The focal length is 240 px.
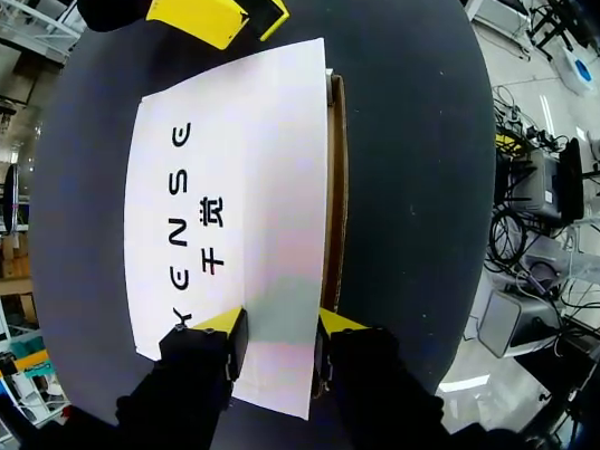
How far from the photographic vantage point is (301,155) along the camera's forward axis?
88mm

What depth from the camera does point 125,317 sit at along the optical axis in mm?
178

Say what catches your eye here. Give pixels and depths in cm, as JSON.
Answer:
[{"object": "white rectangular cardboard box", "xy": [245, 183], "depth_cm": 9.7}]

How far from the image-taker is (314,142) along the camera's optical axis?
0.283ft

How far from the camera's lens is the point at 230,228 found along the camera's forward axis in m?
0.100

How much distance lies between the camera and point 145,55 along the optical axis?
16.8 cm

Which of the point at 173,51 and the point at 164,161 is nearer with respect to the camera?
the point at 164,161

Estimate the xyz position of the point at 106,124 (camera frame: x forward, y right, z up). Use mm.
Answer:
(176, -209, 112)

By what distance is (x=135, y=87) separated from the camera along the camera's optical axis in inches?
6.67

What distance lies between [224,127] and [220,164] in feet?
0.059

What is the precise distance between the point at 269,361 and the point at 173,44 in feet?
0.928

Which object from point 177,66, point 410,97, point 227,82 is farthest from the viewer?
point 177,66

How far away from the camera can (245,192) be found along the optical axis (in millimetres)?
97

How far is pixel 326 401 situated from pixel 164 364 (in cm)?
14.9

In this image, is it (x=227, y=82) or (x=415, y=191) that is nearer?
(x=227, y=82)

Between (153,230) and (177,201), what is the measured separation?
0.086ft

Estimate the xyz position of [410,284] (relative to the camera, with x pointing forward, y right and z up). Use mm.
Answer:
(143, 75, -39)

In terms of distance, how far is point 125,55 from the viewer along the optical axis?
174 mm
